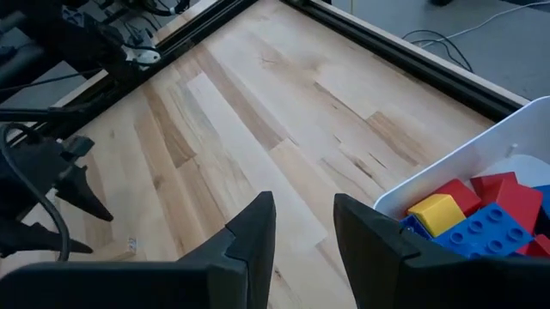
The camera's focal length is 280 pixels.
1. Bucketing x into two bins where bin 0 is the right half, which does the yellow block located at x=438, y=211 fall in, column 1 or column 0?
Column 0.
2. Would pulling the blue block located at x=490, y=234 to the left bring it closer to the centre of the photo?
Yes.
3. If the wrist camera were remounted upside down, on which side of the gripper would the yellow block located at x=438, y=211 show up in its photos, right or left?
Left.
